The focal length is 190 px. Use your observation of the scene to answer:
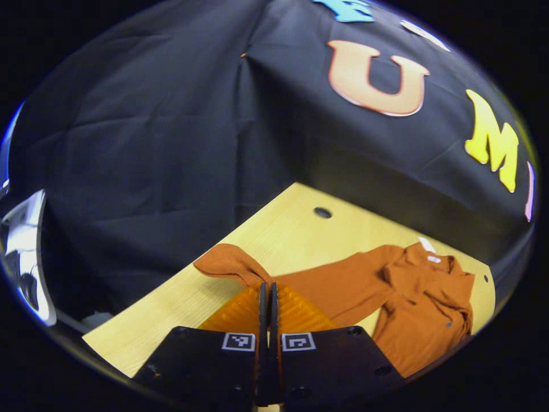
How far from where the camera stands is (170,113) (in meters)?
0.386

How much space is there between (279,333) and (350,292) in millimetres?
222

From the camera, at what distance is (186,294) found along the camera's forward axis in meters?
0.198

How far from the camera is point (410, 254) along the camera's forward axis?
329 millimetres

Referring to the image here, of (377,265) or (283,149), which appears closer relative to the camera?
(377,265)

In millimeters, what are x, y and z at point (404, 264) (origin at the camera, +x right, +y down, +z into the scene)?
(287, 142, 308)

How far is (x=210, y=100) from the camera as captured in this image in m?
0.432

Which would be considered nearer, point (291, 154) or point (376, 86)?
point (376, 86)

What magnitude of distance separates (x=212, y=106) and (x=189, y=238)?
1.655 feet

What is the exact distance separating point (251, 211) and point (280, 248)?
0.393 meters

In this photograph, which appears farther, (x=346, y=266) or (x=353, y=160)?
(x=353, y=160)

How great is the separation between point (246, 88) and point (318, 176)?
0.398 meters

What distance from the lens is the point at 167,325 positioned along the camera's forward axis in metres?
0.150

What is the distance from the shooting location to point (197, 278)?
226 mm

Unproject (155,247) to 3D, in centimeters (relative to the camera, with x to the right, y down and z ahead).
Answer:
(-41.7, 16.3, 52.7)

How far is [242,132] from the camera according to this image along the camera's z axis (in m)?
0.536

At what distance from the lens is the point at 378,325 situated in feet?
0.606

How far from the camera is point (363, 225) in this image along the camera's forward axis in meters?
0.437

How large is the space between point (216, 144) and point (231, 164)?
92 mm

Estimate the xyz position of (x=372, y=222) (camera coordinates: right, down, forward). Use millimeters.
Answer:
(275, 51, 459)

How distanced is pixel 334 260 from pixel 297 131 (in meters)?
0.419
